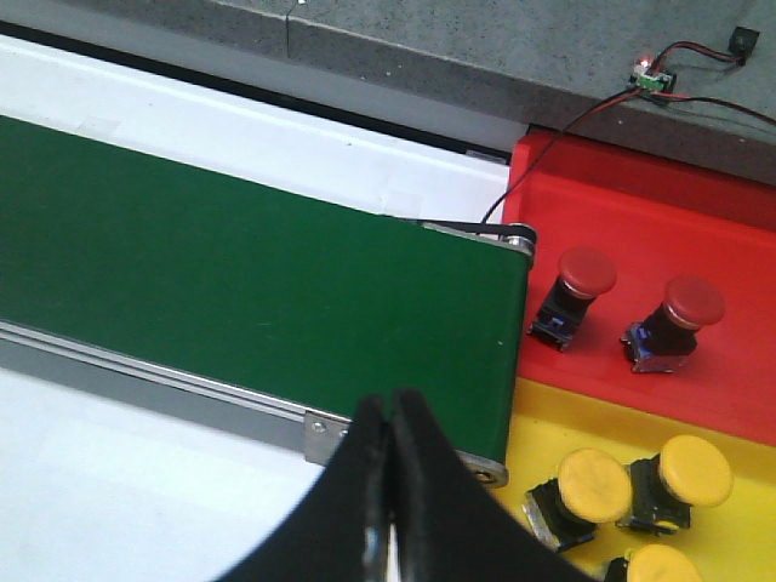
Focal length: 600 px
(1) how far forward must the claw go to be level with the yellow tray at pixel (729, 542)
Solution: About 193 mm
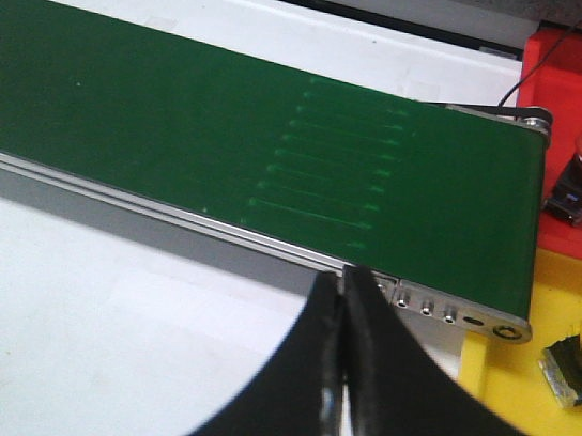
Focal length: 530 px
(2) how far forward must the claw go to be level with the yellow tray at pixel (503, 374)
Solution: About 186 mm
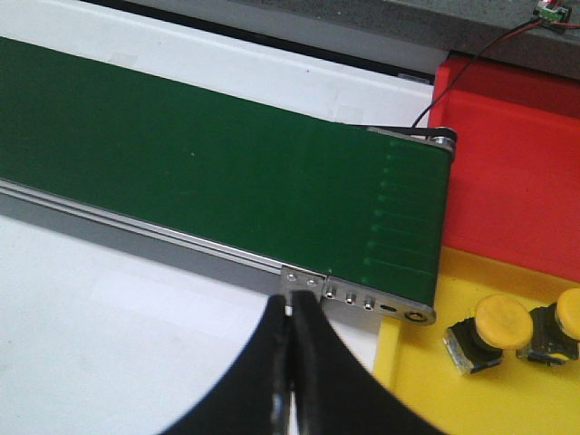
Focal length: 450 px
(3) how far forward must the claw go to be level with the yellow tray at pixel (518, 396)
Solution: About 178 mm
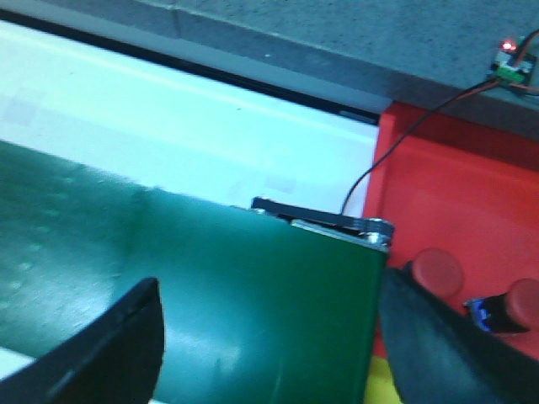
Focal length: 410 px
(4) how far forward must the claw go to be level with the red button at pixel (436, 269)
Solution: About 172 mm
